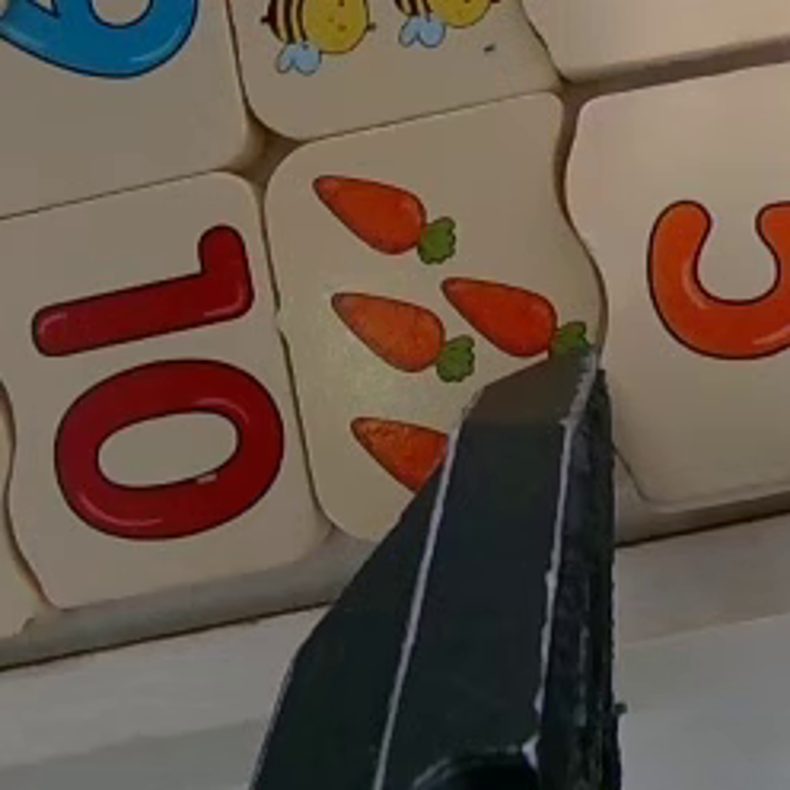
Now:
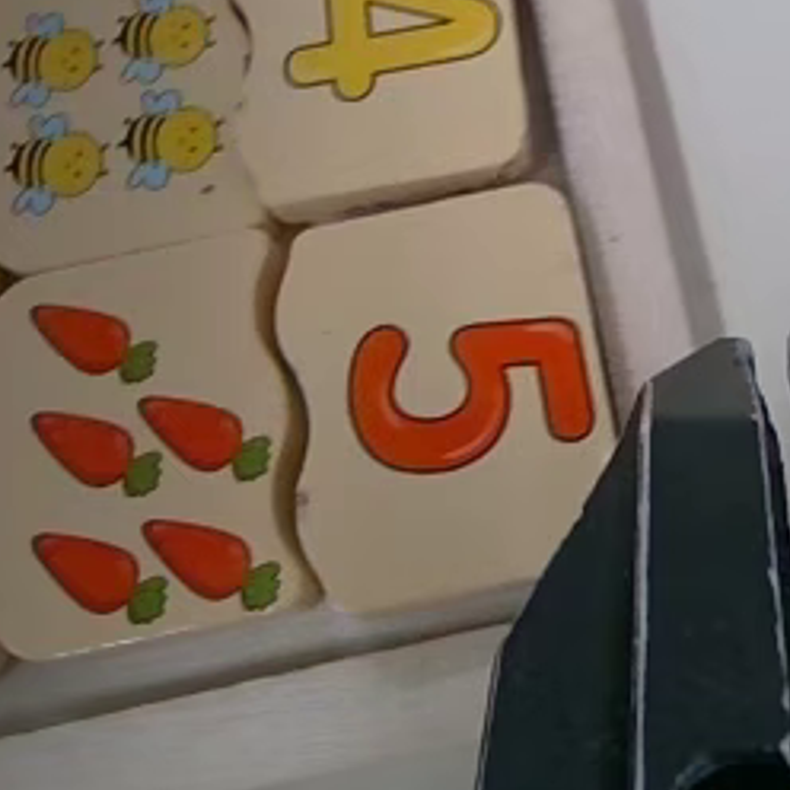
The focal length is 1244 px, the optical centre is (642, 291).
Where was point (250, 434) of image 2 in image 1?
[564, 320]
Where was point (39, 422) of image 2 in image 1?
[340, 302]
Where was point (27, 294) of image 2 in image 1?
[306, 164]
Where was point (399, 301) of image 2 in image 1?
[698, 175]
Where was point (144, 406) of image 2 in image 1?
[448, 287]
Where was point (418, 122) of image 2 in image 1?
out of view
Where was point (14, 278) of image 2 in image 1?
[290, 145]
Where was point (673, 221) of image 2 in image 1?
out of view
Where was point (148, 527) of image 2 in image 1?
hidden
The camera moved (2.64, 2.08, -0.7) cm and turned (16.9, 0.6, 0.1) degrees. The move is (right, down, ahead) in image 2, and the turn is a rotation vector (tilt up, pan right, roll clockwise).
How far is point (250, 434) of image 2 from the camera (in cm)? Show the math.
Same point in image 1: (564, 320)
Lens distortion: small
With the camera's turn undone = (564, 320) rotated by (-16.9, -0.6, -0.1) degrees = (547, 701)
Parallax in x = 547 - 250 = 297 px
Pixels from centre = 547 - 642 = -95 px
Depth = (focal length * move right - pixels from centre * move ahead) / parallax = (1244 * 2.64 - (-95) * (-0.7)) / 297 = (3284.16 - 66.5) / 297 = 3217.66 / 297 = 10.8 cm
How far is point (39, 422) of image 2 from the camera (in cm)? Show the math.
Same point in image 1: (340, 302)
Lens distortion: small
With the camera's turn undone = (340, 302) rotated by (-16.9, -0.6, -0.1) degrees = (312, 682)
Parallax in x = 312 - 39 = 273 px
Pixels from centre = 312 - 642 = -330 px
Depth = (focal length * move right - pixels from centre * move ahead) / parallax = (1244 * 2.64 - (-330) * (-0.7)) / 273 = (3284.16 - 231) / 273 = 3053.16 / 273 = 11.2 cm
